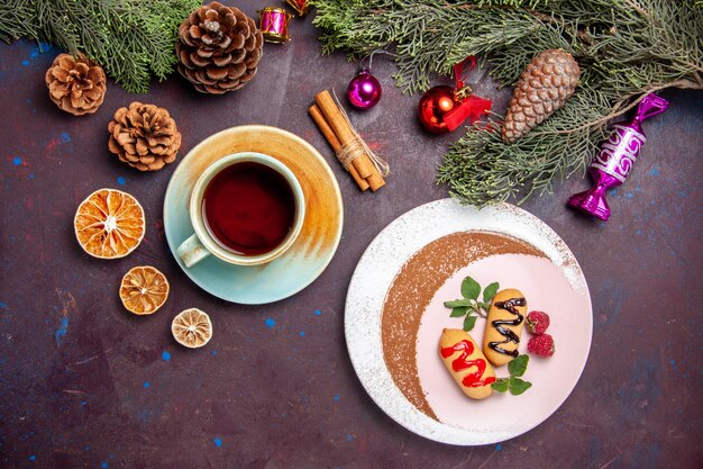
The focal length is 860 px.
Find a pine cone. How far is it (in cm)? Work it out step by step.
Position in the image: (540, 91)
Edges: (503, 141), (568, 53)
Size in pixels = √((568 − 503)² + (141 − 53)²) = 109 px
Actual size ≈ 9.0 cm
Distance from the camera = focal length × actual size ÷ size in pixels = 860 × 9.0 ÷ 109 = 71.0 cm
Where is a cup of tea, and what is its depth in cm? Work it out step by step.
Position in the image: (244, 210)
Edges: (179, 256), (294, 176)
Size in pixels = √((294 − 179)² + (256 − 176)²) = 140 px
Actual size ≈ 11.3 cm
Distance from the camera = focal length × actual size ÷ size in pixels = 860 × 11.3 ÷ 140 = 69.4 cm
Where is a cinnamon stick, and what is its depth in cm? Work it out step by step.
Position in the image: (347, 137)
Edges: (319, 92), (377, 188)
Size in pixels = √((377 − 319)² + (188 − 92)²) = 112 px
Actual size ≈ 9.7 cm
Distance from the camera = focal length × actual size ÷ size in pixels = 860 × 9.7 ÷ 112 = 74.5 cm
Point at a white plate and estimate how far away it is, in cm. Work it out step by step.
Position in the image: (513, 271)
Edges: (345, 314), (592, 327)
Size in pixels = √((592 − 345)² + (327 − 314)²) = 247 px
Actual size ≈ 21.8 cm
Distance from the camera = focal length × actual size ÷ size in pixels = 860 × 21.8 ÷ 247 = 75.9 cm
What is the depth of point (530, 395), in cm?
76.7
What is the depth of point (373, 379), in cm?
75.5
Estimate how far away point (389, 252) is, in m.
0.75
